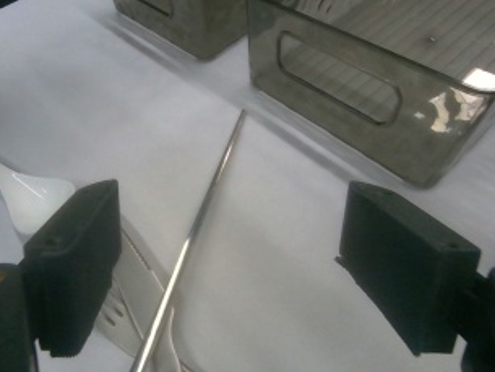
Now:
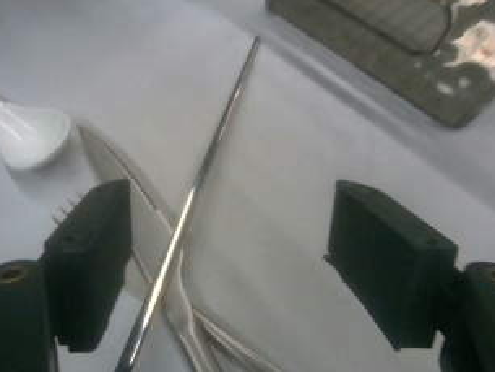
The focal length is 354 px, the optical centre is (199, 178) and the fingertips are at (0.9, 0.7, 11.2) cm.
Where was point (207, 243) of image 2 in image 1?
[198, 300]
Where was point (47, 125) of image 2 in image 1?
[55, 194]
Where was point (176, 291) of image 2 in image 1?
[166, 348]
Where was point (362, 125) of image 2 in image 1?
[340, 187]
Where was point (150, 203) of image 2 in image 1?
[144, 264]
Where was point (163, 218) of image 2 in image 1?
[156, 278]
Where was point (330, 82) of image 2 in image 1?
[309, 148]
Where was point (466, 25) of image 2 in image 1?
[416, 101]
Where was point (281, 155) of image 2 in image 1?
[266, 216]
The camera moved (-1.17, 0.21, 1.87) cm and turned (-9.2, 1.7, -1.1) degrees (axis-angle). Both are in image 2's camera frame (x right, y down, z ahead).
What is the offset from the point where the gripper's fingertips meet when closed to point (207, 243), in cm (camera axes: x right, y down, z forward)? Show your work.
In image 1: (198, 300)
Lens distortion: small
Corrected for the turn = (198, 300) rotated by (9.2, -1.7, 1.1) degrees = (186, 239)
Disparity in x = 186 − 207 = -21 px
Pixels from centre = 186 − 199 = -13 px
Depth = (focal length × move right − pixels from centre × move ahead) / disparity = (354 × (-1.17) − (-13) × 1.87) / (-21) = (-414.18 − (-24.31)) / (-21) = -389.87 / (-21) = 18.6 cm
Right of the camera = (x − centre x) × depth / focal length = (207 − 199) × 18.6 / 354 = 0.4 cm
Down from the camera = (y − centre y) × depth / focal length = (243 − 178) × 18.6 / 354 = 3.4 cm
From the fingertips = (right, down, depth) − fingertips = (0.4, 3.4, 18.6) − (0.9, 0.7, 11.2) = (-0.5, 2.7, 7.4) cm
Would the fingertips close on that exact spot? no
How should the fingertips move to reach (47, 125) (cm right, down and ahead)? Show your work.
In image 1: (55, 194)
Lens distortion: small
Corrected for the turn = (55, 194) rotated by (9.2, -1.7, 1.1) degrees = (42, 134)
Disparity in y = 134 − 125 = 9 px, too small to triangulate
Estimated depth ≈ 21.0 cm
Right of the camera = (x − centre x) × depth / focal length = (47 − 199) × 21.0 / 354 = -9.0 cm
Down from the camera = (y − centre y) × depth / focal length = (125 − 178) × 21.0 / 354 = -3.1 cm
From the fingertips = (right, down, depth) − fingertips = (-9.0, -3.1, 21.0) − (0.9, 0.7, 11.2) = (-9.9, -3.8, 9.8) cm
Would the fingertips close on that exact spot? no
